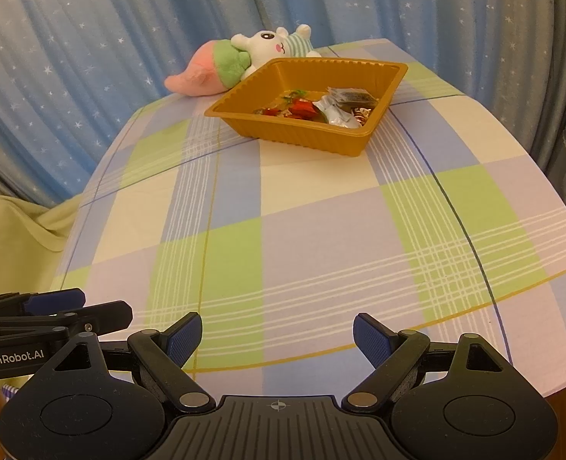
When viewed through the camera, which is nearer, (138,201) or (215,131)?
(138,201)

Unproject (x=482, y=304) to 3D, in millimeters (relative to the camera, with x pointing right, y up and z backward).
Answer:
(184, -65, -210)

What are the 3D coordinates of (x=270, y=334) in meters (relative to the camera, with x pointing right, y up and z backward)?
(-0.011, -0.097, -0.256)

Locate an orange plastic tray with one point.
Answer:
[385, 82]

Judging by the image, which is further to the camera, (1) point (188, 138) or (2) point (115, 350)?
(1) point (188, 138)

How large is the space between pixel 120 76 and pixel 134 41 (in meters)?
0.136

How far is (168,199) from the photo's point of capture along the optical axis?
43.0 cm

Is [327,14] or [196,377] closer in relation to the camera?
[196,377]

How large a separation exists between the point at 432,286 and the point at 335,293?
9.4cm

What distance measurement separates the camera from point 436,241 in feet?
0.868

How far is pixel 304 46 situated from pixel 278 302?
1.951 ft

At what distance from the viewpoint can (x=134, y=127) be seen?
2.272ft

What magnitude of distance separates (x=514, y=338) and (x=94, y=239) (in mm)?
605

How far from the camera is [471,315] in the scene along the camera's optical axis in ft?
0.685

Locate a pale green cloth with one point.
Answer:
(10, 243)

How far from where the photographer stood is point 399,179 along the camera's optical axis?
32.8cm

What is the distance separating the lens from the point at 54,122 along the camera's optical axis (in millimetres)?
797

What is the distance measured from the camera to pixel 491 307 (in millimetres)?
205

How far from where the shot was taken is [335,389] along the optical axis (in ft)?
0.685
